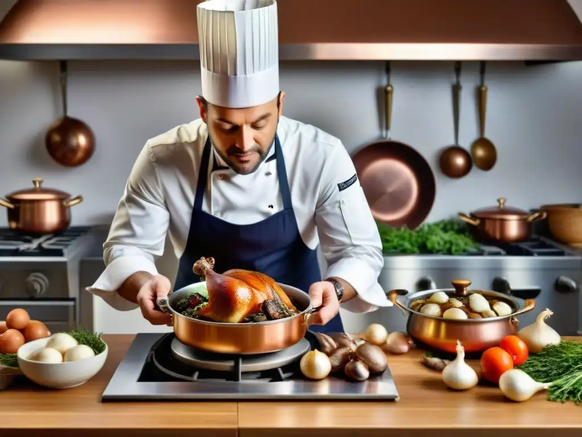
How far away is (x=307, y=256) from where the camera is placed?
2240 millimetres

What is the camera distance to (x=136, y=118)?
329cm

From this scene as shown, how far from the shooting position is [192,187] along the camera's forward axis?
2.14 metres

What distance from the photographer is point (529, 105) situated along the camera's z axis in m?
3.35

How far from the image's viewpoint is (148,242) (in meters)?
2.10

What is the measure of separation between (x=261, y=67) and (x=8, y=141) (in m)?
1.89

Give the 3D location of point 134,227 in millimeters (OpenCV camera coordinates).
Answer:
(-444, 25, 2080)

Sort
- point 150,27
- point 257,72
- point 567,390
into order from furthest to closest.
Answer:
point 150,27, point 257,72, point 567,390

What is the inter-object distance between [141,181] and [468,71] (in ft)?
5.87

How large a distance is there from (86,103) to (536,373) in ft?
7.94

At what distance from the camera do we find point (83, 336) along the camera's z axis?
5.15 feet

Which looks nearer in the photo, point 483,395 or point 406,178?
point 483,395

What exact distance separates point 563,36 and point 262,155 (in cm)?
154

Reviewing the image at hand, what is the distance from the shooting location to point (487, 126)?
132 inches

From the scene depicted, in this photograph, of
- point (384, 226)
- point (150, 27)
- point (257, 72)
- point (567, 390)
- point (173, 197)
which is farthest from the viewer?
point (384, 226)

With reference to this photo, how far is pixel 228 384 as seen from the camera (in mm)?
1453

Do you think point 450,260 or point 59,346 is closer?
point 59,346

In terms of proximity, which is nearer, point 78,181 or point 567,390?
point 567,390

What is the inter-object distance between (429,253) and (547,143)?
2.87ft

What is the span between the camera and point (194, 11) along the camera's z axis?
273cm

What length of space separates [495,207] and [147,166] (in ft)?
5.46

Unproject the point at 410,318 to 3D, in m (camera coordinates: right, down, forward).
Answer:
(0.28, 0.23, 1.70)

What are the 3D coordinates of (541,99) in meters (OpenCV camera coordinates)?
(1.15, -0.54, 3.35)
